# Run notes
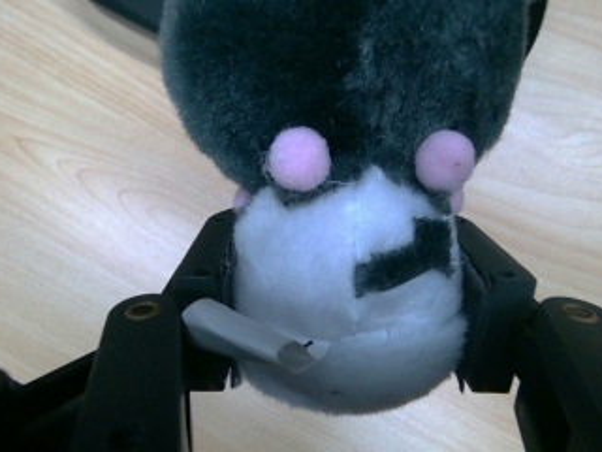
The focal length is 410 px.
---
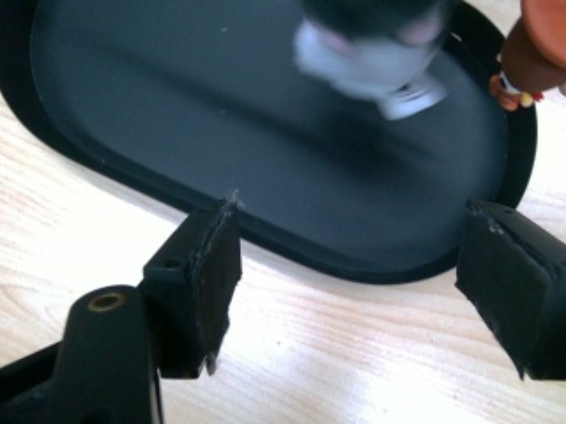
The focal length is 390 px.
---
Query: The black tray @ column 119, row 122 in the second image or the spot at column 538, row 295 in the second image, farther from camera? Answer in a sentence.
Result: In terms of distance to the camera, between the black tray @ column 119, row 122 in the second image and the spot at column 538, row 295 in the second image the larger belongs to the black tray @ column 119, row 122 in the second image.
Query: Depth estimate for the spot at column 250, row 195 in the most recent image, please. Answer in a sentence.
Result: The image puts the spot at column 250, row 195 in the most recent image at a depth of 8.9 in.
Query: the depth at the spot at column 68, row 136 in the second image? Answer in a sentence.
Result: The range from the camera to the spot at column 68, row 136 in the second image is 9.5 in.
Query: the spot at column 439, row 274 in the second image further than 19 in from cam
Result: No.
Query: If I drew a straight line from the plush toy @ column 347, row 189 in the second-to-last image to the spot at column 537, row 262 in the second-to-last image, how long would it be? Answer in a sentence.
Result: The segment joining the plush toy @ column 347, row 189 in the second-to-last image and the spot at column 537, row 262 in the second-to-last image has a length of 8.4 in.
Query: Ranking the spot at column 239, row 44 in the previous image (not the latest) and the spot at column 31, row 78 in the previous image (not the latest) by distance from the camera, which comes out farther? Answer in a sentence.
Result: Of the spot at column 239, row 44 in the previous image (not the latest) and the spot at column 31, row 78 in the previous image (not the latest), the camera is farther from the spot at column 31, row 78 in the previous image (not the latest).
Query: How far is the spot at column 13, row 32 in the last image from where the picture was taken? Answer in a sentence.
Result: The spot at column 13, row 32 in the last image appears at a camera distance of 9.3 in.
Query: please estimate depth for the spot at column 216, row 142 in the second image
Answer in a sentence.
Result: The estimated depth of the spot at column 216, row 142 in the second image from the camera is 9.0 in.
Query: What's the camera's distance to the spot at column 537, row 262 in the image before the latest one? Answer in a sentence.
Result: The z-distance from the camera to the spot at column 537, row 262 in the image before the latest one is 9.2 in.
